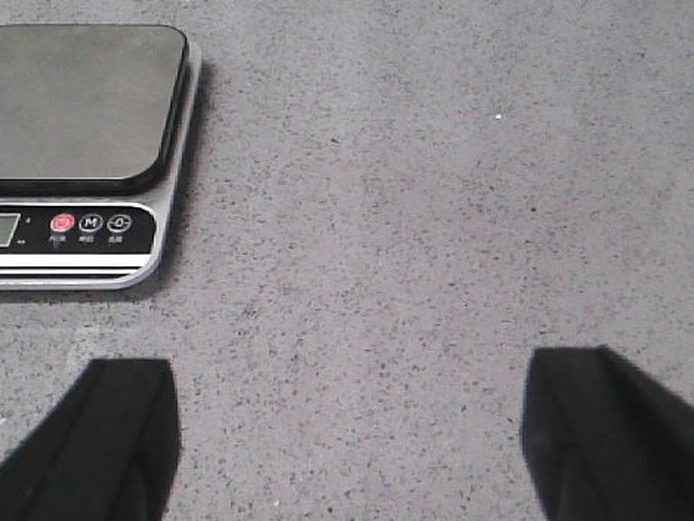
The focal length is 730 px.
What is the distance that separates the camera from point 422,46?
513 mm

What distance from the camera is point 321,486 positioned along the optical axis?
315mm

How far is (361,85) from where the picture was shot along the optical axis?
48.4 cm

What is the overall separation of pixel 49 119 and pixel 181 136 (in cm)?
7.3

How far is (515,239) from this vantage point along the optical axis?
15.78 inches

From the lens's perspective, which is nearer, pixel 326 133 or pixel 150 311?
pixel 150 311

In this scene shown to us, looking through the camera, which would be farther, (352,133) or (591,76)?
(591,76)

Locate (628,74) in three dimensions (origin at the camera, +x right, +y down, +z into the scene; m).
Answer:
(0.191, -0.126, 0.493)

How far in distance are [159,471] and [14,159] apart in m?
0.34

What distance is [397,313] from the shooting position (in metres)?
0.37

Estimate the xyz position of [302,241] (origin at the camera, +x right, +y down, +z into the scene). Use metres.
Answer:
(-0.024, -0.010, 0.397)

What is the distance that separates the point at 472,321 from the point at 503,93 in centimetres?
18.5

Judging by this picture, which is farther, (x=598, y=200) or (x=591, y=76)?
(x=591, y=76)

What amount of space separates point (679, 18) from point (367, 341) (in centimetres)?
36.6

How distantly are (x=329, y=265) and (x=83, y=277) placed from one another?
0.12 metres

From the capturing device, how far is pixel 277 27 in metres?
0.53

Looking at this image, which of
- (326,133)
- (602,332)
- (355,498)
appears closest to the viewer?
(355,498)

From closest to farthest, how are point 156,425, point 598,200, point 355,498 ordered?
point 156,425 → point 355,498 → point 598,200

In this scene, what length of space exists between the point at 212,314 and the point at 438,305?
0.11 meters

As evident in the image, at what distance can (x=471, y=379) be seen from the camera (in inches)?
13.65

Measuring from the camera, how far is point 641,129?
458mm

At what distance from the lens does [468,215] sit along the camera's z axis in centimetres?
41.1

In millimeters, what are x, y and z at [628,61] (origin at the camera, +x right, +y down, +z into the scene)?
(194, -138, 502)
